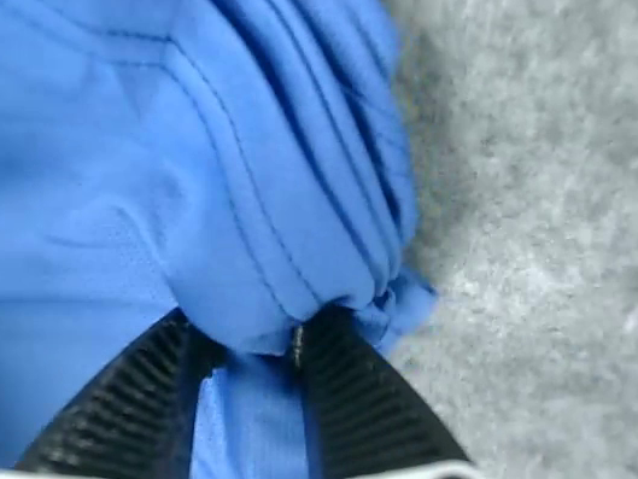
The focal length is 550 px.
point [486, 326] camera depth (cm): 14.6
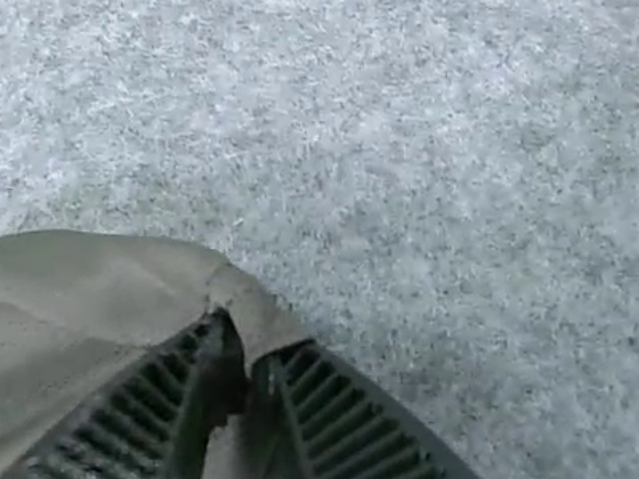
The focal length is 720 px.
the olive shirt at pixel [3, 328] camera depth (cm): 15.4
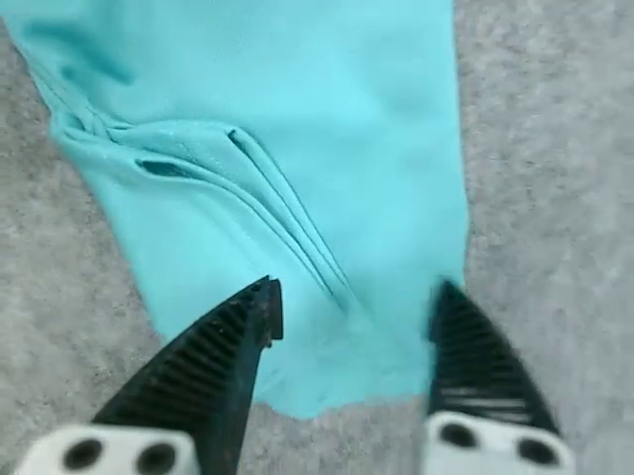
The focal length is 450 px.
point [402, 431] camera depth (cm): 24.6
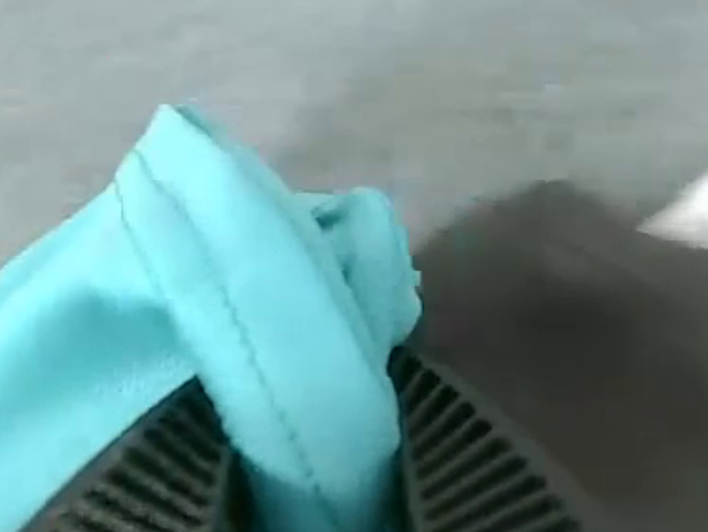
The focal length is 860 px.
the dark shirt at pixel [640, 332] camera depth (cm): 24.9
